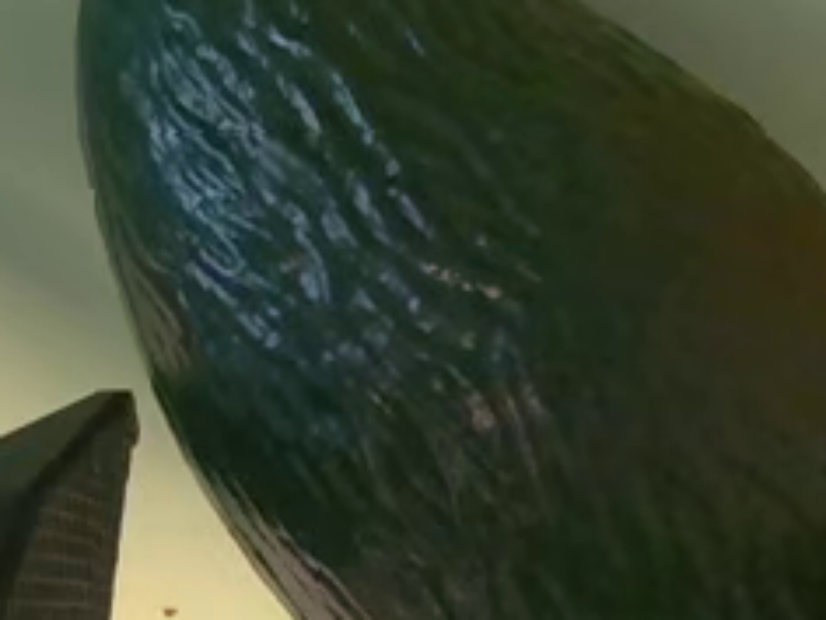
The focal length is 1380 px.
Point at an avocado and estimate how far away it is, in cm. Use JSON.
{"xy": [544, 383], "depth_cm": 10.0}
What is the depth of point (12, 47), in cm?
13.5
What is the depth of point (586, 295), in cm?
10.1
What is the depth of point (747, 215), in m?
0.107
